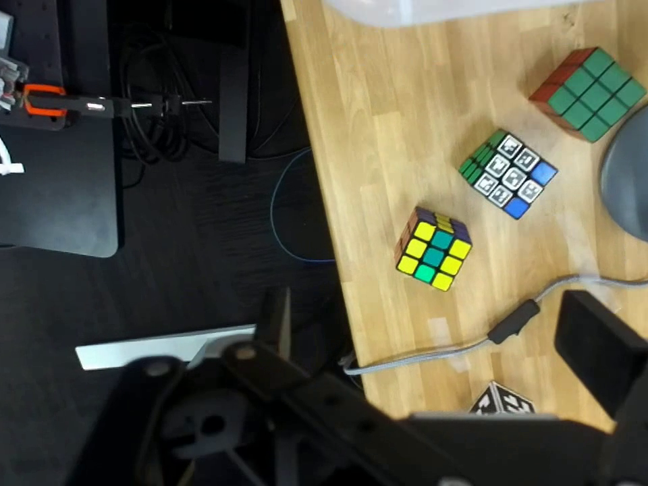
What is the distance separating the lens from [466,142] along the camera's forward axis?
1.561 feet

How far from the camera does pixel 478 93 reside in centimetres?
46.1

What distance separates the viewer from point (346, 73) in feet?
1.55

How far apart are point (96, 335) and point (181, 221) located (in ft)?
1.55

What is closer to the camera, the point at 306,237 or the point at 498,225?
the point at 498,225

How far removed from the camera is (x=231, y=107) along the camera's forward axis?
1160mm

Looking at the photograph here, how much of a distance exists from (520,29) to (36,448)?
1901mm

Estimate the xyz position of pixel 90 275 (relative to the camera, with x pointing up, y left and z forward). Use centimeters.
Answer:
(-9.4, 66.9, 143.6)

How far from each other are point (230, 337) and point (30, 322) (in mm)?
648

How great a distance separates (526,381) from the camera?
0.54m

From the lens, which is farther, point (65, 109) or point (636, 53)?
point (65, 109)

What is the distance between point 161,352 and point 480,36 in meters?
1.30

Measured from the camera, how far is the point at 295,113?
121.5 centimetres

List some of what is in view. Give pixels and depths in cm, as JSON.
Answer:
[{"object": "switch", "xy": [514, 322], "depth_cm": 50.5}, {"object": "black-and-white patterned cube", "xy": [500, 399], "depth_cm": 52.4}]

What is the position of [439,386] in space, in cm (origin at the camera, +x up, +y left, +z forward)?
(-16.3, -13.2, 55.9)

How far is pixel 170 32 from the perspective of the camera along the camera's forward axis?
0.76m

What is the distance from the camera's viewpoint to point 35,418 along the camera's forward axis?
1638mm
